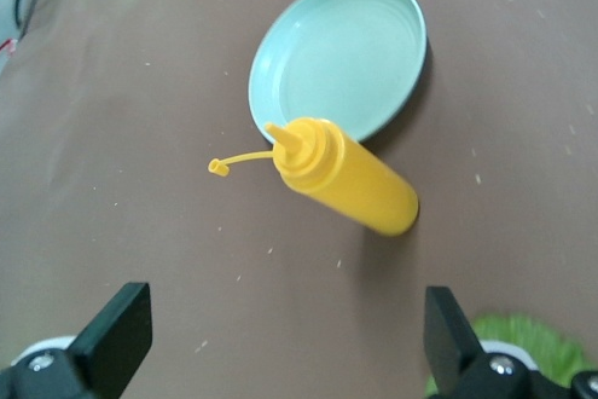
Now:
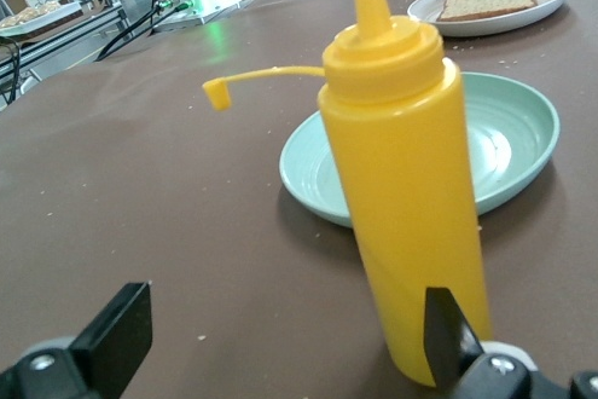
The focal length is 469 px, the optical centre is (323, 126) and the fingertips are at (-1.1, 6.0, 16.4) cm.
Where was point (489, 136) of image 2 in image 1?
[384, 32]
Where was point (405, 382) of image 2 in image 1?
[385, 239]
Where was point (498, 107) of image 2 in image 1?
[382, 0]
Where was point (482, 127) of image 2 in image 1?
[377, 24]
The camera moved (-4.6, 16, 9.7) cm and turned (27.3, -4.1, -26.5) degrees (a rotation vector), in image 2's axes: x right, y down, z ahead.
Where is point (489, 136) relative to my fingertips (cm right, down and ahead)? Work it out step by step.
Match in image 1: (384, 32)
Lens distortion: small
With the camera's turn undone = (384, 32) rotated by (-27.3, 4.1, 26.5) degrees = (405, 300)
Parallax in y = 300 - 136 = 164 px
Pixels from centre = 300 - 126 = 174 px
Depth = (focal length * move down - pixels from centre * move ahead) / parallax = (469 * 16 - 174 * 9.7) / 164 = (7504 - 1687.8) / 164 = 5816.2 / 164 = 35.5 cm
Right of the camera = (x - centre x) * depth / focal length = (489 - 323) * 35.5 / 469 = 12.6 cm
Down from the camera = (y - centre y) * depth / focal length = (136 - 126) * 35.5 / 469 = 0.8 cm
Offset = (right, down, depth) - fingertips = (12.6, 0.8, 35.5) - (-1.1, 6.0, 16.4) = (13.7, -5.2, 19.1) cm
Would the fingertips close on that exact spot? no
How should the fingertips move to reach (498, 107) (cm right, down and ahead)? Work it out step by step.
Match in image 1: (382, 0)
Lens distortion: small
With the camera's turn undone = (382, 0) rotated by (-27.3, 4.1, 26.5) degrees = (415, 269)
Parallax in y = 269 - 107 = 162 px
Pixels from centre = 269 - 126 = 143 px
Depth = (focal length * move down - pixels from centre * move ahead) / parallax = (469 * 16 - 143 * 9.7) / 162 = (7504 - 1387.1) / 162 = 6116.9 / 162 = 37.8 cm
Right of the camera = (x - centre x) * depth / focal length = (498 - 323) * 37.8 / 469 = 14.1 cm
Down from the camera = (y - centre y) * depth / focal length = (107 - 126) * 37.8 / 469 = -1.5 cm
Offset = (right, down, depth) - fingertips = (14.1, -1.5, 37.8) - (-1.1, 6.0, 16.4) = (15.2, -7.5, 21.4) cm
Would the fingertips close on that exact spot? no
